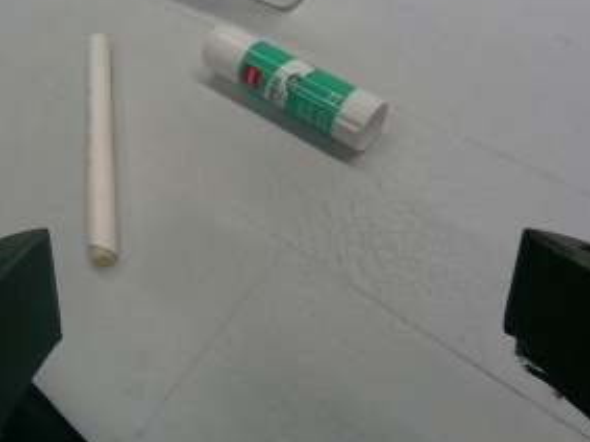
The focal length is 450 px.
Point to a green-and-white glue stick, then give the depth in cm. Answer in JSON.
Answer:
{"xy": [295, 90], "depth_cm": 21.1}

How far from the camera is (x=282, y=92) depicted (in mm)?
214

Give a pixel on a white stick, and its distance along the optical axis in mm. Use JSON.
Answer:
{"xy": [101, 142], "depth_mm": 215}

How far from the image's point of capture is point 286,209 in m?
0.21

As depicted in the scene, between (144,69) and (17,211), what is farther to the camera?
(144,69)

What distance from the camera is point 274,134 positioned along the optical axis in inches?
8.92

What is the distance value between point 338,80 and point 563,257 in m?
0.15

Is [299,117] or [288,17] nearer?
[299,117]

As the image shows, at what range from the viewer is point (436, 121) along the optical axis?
22.8 centimetres

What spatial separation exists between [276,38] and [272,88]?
0.199 feet

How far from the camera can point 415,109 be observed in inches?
9.14

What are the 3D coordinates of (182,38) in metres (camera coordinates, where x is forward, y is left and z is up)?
(0.263, 0.067, 0.109)

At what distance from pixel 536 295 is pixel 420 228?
111 mm

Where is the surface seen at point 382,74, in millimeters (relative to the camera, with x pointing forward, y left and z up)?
(244, -45, 77)

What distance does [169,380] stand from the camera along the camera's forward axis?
171 millimetres

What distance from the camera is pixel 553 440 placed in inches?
6.41

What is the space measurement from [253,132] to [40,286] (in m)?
0.16

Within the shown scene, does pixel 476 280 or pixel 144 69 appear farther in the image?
pixel 144 69

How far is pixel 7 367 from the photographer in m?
0.07
